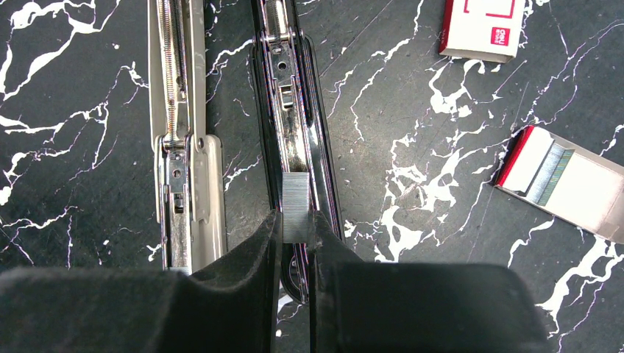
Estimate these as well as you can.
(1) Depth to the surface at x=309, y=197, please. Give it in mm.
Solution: 155 millimeters
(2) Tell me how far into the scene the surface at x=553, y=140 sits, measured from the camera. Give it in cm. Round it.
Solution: 18 centimeters
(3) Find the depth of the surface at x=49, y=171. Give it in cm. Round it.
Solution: 19 centimeters
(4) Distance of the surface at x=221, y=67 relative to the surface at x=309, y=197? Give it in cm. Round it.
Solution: 10 centimeters
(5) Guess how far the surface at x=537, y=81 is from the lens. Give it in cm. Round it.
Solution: 18 centimeters
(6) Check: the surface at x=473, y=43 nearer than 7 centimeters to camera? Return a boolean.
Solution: false
